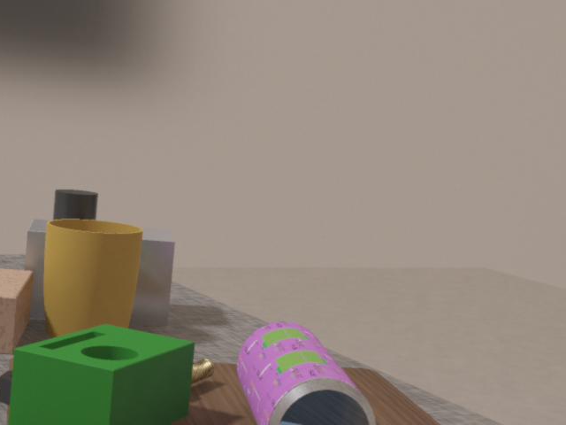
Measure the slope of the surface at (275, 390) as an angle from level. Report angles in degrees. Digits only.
55

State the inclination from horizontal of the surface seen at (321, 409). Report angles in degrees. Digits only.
90

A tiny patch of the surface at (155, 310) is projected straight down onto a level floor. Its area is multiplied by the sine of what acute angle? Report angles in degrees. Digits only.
0

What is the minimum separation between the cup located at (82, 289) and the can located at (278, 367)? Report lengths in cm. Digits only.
15.5

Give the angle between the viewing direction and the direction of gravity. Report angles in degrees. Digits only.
84

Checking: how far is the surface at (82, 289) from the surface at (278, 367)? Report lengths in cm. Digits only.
24.2

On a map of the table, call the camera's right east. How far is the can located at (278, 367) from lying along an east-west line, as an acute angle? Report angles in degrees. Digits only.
81

